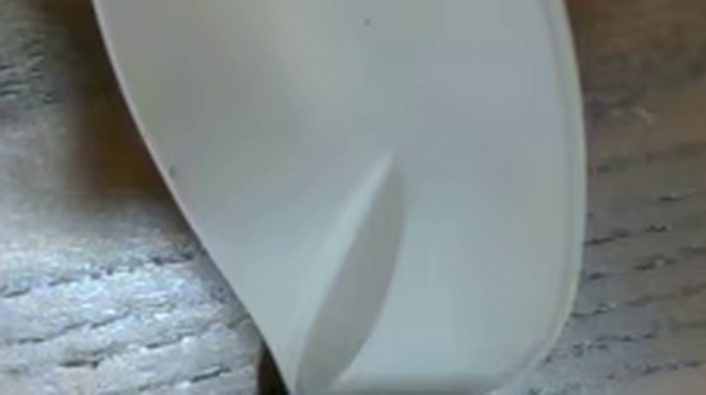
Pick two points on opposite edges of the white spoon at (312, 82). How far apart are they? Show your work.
Actual span ≈ 3.3 cm
Edge pixels: (146, 136), (561, 2)
Apparent span = √((561 - 146)² + (136 - 2)²) = 436 px
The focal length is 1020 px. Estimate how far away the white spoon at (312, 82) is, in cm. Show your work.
Depth = focal length × actual span / apparent span = 1020 × 3.3 / 436 = 7.7 cm
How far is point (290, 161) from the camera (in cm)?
8.0
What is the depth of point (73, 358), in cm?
9.3
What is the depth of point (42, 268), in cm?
8.8
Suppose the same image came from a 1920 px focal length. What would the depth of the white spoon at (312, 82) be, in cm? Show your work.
Depth = focal length × actual span / apparent span = 1920 × 3.3 / 436 = 14.5 cm
